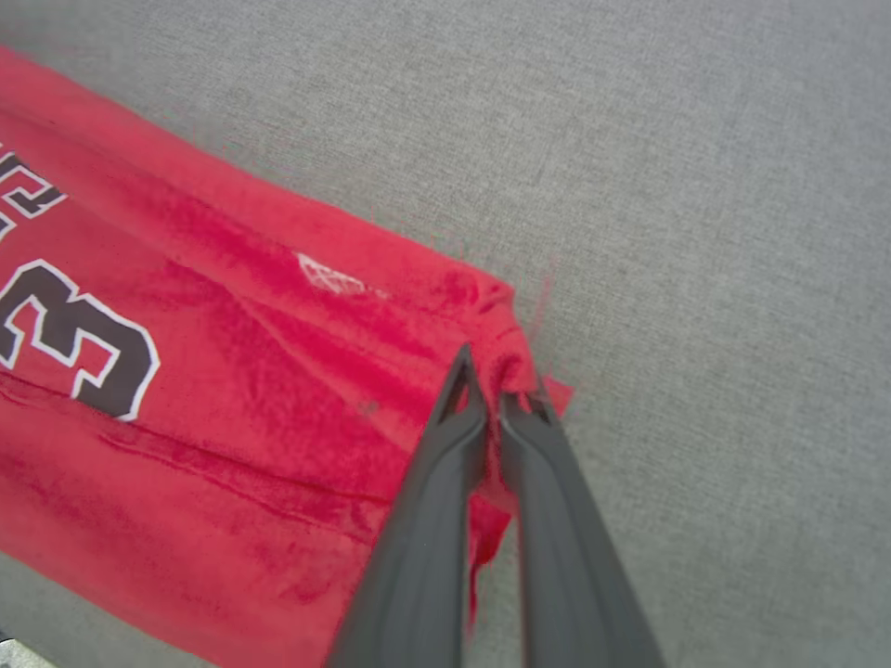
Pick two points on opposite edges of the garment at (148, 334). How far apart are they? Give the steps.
Physical span ≈ 16.5 cm
Edge pixels: (38, 570), (227, 165)
Apparent span = √((227 − 38)² + (570 − 165)²) = 447 px
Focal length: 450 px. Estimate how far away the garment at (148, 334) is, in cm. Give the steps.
Distance from the camera = focal length × physical span / apparent span = 450 × 16.5 / 447 = 16.6 cm
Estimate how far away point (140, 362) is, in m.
0.166
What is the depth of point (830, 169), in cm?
19.0
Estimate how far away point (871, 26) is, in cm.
21.8
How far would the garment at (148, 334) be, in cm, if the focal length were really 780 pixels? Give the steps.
Distance from the camera = focal length × physical span / apparent span = 780 × 16.5 / 447 = 28.8 cm
